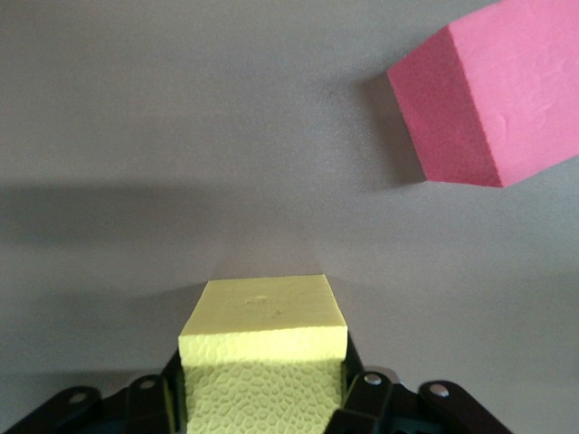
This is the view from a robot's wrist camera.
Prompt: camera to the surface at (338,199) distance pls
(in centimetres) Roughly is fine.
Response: 18 centimetres

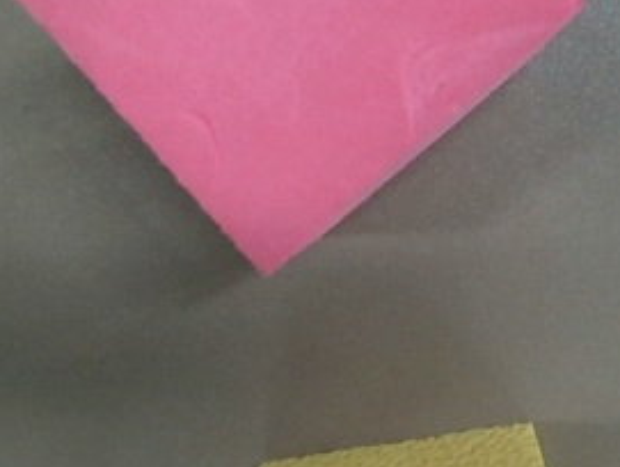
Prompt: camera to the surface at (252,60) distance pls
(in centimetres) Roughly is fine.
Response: 13 centimetres

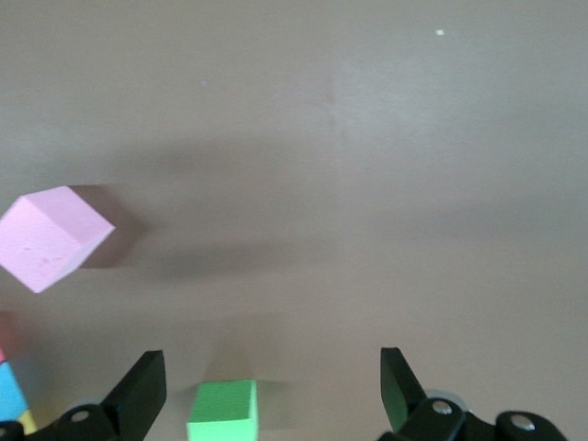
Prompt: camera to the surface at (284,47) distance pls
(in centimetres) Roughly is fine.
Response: 33 centimetres

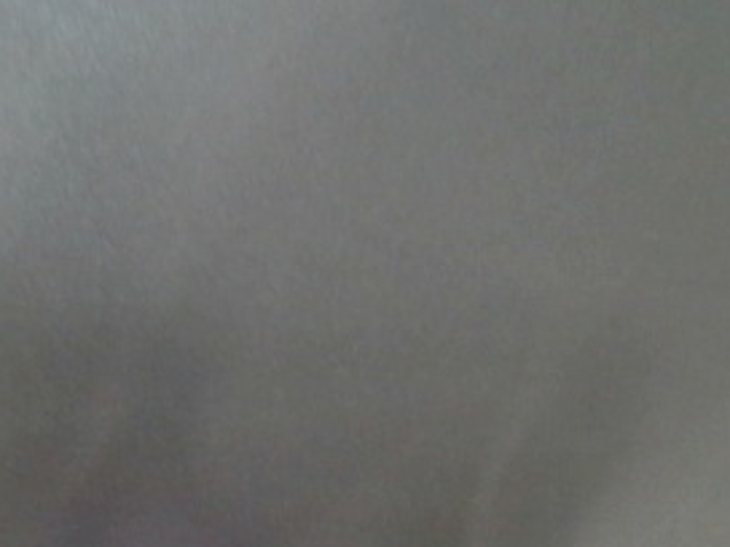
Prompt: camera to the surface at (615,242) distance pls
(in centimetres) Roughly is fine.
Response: 19 centimetres

